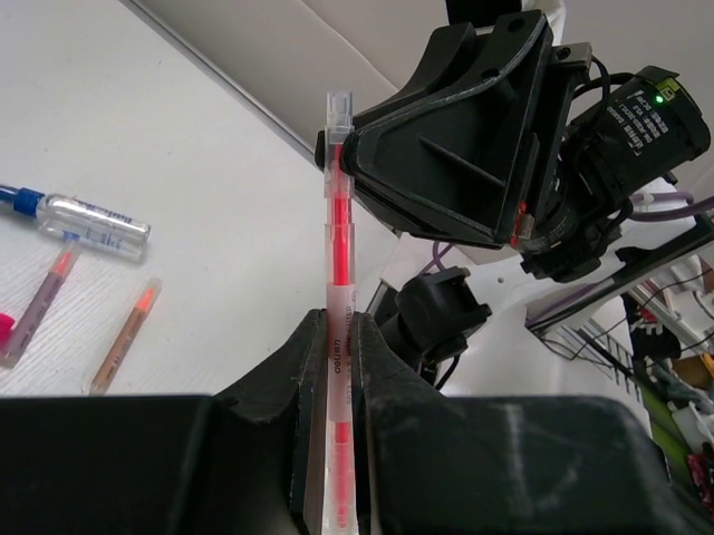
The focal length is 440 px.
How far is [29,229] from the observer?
381 millimetres

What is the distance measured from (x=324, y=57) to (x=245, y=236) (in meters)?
0.323

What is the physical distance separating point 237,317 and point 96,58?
1.244ft

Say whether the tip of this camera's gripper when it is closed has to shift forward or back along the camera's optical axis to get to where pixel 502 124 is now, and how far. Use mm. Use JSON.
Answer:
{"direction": "forward", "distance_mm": 36}

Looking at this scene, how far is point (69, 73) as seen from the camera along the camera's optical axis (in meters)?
0.500

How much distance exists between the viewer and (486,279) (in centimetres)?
45.0

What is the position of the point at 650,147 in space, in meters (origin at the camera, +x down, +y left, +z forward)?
(-0.068, -0.156, 0.232)

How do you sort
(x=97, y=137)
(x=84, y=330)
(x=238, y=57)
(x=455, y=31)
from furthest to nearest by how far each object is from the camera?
1. (x=238, y=57)
2. (x=97, y=137)
3. (x=84, y=330)
4. (x=455, y=31)

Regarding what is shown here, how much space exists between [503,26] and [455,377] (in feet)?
1.558

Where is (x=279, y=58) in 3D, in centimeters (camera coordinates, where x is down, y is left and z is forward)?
(-33.4, 12.5, 67.2)

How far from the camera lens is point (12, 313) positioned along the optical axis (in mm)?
339

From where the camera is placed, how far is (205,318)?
0.432m

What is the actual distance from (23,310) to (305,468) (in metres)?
0.375

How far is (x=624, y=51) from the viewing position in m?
0.531

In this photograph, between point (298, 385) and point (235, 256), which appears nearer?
point (298, 385)

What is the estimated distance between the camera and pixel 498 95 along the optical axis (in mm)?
179

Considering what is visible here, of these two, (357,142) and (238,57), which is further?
(238,57)

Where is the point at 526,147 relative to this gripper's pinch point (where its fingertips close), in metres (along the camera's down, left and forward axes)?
(-0.070, -0.076, 0.035)

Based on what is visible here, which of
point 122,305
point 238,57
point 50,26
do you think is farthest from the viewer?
point 238,57

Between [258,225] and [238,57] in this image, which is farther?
[238,57]

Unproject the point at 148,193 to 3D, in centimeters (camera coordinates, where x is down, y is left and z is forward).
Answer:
(-8.8, 23.1, 47.3)

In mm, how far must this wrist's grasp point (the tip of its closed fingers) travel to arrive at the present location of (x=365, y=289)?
438

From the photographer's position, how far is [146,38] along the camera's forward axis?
24.05 inches

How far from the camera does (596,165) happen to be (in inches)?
9.59

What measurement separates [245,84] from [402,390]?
2.416 ft

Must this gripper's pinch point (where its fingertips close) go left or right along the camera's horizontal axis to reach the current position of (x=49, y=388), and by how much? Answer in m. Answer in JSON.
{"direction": "left", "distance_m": 0.230}

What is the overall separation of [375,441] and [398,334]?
1.462 feet
